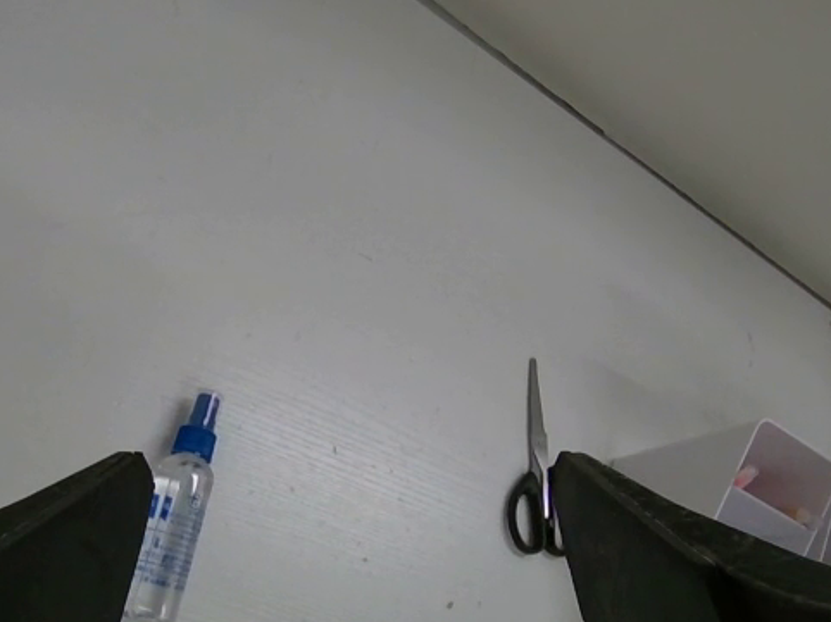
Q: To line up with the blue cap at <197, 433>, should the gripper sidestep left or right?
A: Left.
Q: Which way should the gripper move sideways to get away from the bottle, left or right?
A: Right.
